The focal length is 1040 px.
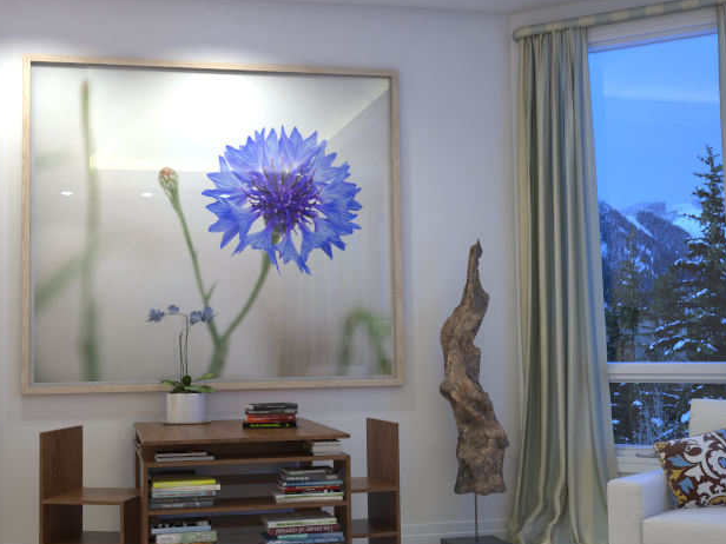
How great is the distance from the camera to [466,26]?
500cm

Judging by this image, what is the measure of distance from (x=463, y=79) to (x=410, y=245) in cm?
84

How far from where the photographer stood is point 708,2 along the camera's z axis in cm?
454

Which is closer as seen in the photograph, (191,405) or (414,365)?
(191,405)

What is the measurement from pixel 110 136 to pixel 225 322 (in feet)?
3.15

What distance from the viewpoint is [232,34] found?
4.71 m

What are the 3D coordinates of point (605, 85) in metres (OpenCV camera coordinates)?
(1.12, -0.87, 4.90)

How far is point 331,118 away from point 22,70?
138cm

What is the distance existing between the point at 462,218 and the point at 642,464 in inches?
53.9

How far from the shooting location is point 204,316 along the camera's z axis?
4383 mm

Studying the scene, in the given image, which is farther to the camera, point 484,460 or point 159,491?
point 484,460

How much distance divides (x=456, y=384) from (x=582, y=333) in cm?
65

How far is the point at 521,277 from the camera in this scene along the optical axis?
16.2ft

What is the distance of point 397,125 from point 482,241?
2.23 feet

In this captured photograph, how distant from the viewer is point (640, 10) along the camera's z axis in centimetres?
467

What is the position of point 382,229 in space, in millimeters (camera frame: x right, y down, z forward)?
(89, -198, 4811)

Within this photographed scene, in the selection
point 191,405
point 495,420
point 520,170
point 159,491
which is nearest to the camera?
point 159,491

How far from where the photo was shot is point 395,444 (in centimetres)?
414

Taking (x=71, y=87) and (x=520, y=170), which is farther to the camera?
(x=520, y=170)

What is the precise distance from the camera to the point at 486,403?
4.59m

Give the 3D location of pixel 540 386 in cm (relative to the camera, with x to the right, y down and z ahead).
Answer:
(81, 53, 484)

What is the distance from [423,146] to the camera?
16.1 ft

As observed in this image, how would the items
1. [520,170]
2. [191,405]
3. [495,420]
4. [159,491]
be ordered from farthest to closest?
[520,170] > [495,420] > [191,405] > [159,491]
